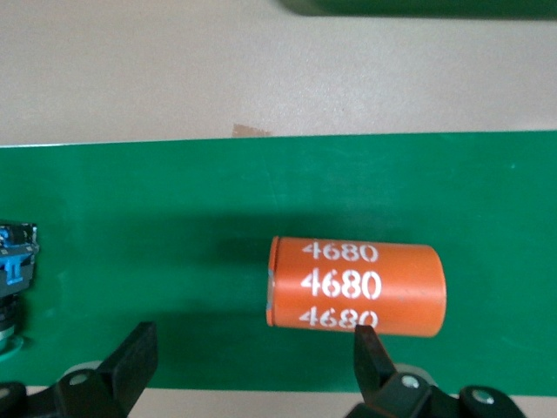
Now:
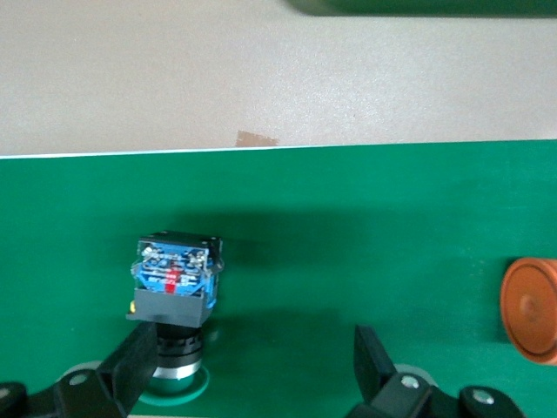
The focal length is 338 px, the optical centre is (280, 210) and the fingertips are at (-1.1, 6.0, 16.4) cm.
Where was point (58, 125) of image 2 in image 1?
[61, 118]
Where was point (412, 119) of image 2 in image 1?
[397, 113]
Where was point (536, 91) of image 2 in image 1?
[510, 87]
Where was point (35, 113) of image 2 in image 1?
[38, 107]
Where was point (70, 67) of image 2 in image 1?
[72, 63]
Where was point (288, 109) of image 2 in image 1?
[281, 103]
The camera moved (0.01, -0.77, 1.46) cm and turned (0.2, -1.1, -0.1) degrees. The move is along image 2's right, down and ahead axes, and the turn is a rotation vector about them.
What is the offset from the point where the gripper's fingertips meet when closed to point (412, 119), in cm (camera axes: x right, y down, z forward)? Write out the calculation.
In image 1: (397, 113)
Lens distortion: small
Corrected for the turn = (397, 113) rotated by (-0.2, 1.1, 0.1) degrees = (404, 114)
Disparity in x = 404 − 412 = -8 px, too small to triangulate
Estimated depth ≈ 22.5 cm
Right of the camera = (x − centre x) × depth ÷ focal length = (412 − 280) × 22.5 ÷ 338 = 8.8 cm
Down from the camera = (y − centre y) × depth ÷ focal length = (119 − 210) × 22.5 ÷ 338 = -6.1 cm
Offset = (right, down, depth) − fingertips = (8.8, -6.1, 22.5) − (-1.1, 6.0, 16.4) = (9.9, -12.1, 6.1) cm
Would closing now pinch that exact spot? no
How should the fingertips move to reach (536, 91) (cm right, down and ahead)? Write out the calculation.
In image 1: (510, 87)
Lens distortion: small
Corrected for the turn = (510, 87) rotated by (-0.2, 1.1, 0.1) degrees = (520, 87)
Disparity in x = 520 − 536 = -16 px
Pixels from centre = 520 − 280 = 240 px
Depth = (focal length × move right − pixels from centre × move ahead) ÷ disparity = (338 × 0.01 − 240 × 1.46) ÷ (-16) = (3.38 − 350.4) ÷ (-16) = -347.02 ÷ (-16) = 21.7 cm
Right of the camera ≈ 16.6 cm
Down from the camera ≈ -7.8 cm
Offset = (right, down, depth) − fingertips = (16.6, -7.8, 21.7) − (-1.1, 6.0, 16.4) = (17.7, -13.8, 5.3) cm
Would closing now pinch that exact spot? no
